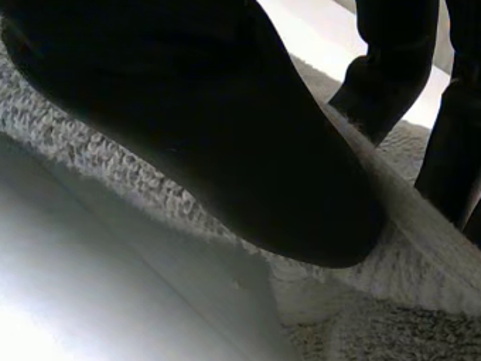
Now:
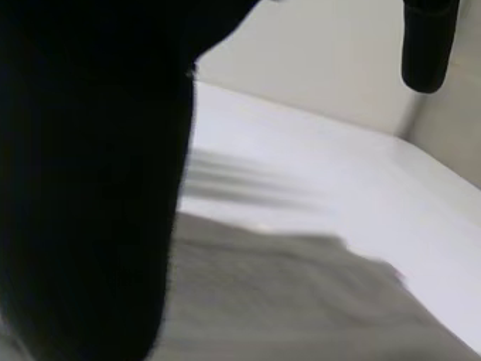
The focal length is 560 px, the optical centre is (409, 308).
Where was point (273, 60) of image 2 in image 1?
out of view
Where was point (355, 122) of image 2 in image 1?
out of view
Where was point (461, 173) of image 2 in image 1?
out of view
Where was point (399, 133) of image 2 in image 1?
out of view
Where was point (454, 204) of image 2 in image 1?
out of view
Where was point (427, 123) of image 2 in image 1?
out of view
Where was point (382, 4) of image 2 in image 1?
out of view
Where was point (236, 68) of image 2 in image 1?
out of view
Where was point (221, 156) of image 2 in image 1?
out of view
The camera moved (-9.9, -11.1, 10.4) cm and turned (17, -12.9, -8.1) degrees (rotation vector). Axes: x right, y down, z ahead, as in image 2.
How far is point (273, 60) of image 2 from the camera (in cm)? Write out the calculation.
Same point in image 1: out of view, so can't triangulate
Depth ≈ 71.0 cm
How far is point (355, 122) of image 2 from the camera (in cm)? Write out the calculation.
Same point in image 1: out of view, so can't triangulate
Depth ≈ 85.1 cm
